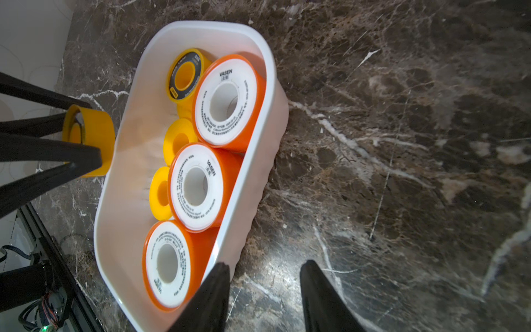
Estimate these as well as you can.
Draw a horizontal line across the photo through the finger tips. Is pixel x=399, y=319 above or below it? below
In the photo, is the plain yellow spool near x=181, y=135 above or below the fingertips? above
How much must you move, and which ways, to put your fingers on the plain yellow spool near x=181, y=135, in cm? left by 9.8; up by 2.0; forward by 14.3
